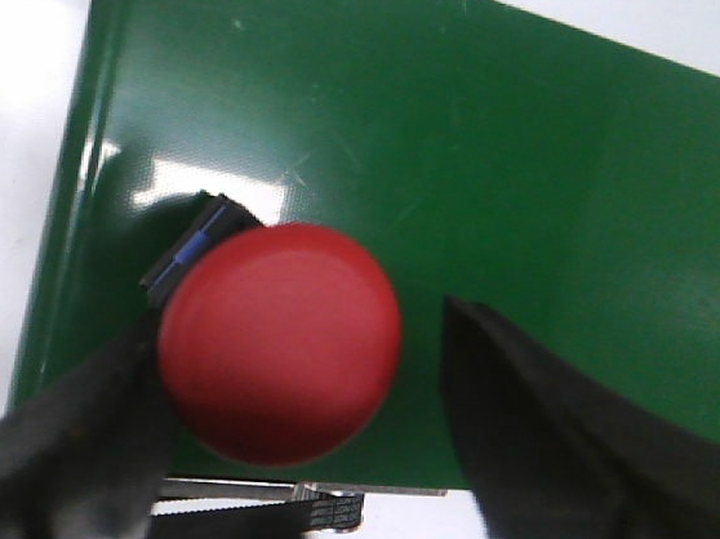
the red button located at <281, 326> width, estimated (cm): 3.8
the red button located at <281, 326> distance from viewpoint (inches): 3.7
